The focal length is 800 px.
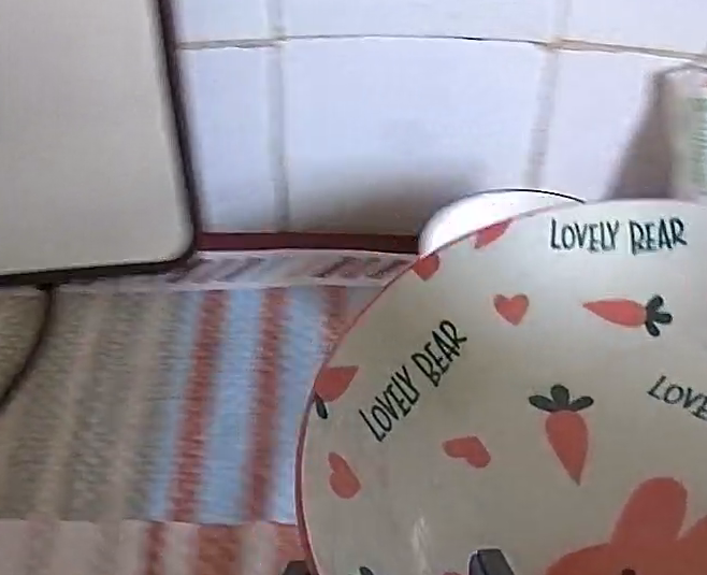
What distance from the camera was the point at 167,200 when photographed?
15.97 inches

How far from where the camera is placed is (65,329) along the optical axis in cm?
40.1

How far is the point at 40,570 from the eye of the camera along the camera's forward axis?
11.46 inches

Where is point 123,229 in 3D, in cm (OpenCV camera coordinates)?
(-12.2, -3.3, 41.2)

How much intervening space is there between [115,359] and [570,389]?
0.869ft

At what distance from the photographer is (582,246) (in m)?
0.197

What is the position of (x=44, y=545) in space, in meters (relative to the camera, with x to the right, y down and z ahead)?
(-0.129, 0.102, 0.300)

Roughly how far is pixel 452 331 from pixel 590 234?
4.9 cm

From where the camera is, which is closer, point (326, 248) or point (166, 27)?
point (166, 27)

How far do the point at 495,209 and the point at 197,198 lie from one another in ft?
0.510

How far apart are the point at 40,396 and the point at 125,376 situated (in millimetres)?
43

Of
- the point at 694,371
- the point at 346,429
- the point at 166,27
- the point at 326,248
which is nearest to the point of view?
the point at 346,429

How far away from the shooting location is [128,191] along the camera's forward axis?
402 mm

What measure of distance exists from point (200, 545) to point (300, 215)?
21.9cm

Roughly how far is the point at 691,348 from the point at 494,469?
0.062 metres

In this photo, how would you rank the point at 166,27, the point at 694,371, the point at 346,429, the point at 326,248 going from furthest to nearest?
the point at 326,248 → the point at 166,27 → the point at 694,371 → the point at 346,429

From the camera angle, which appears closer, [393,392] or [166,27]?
[393,392]

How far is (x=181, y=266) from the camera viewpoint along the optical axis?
0.430 meters

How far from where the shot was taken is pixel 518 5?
389mm

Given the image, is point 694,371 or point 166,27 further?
point 166,27

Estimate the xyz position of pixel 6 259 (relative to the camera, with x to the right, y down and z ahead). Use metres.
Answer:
(-0.191, -0.020, 0.415)

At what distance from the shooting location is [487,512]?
16.0 centimetres

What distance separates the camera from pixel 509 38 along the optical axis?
1.315ft
